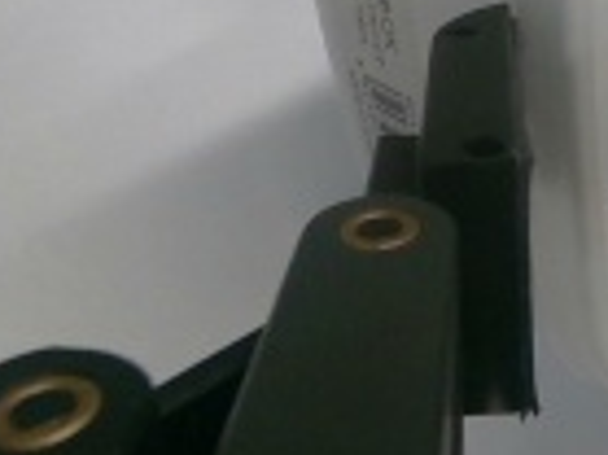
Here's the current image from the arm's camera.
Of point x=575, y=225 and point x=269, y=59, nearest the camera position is point x=575, y=225.
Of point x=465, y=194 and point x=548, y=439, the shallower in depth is point x=465, y=194.
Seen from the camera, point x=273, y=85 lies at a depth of 192 millimetres.
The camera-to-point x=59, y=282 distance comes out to 168 millimetres.
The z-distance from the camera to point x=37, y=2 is 188 millimetres.
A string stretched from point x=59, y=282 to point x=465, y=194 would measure 103 millimetres.
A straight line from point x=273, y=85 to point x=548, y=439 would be 86 millimetres long.
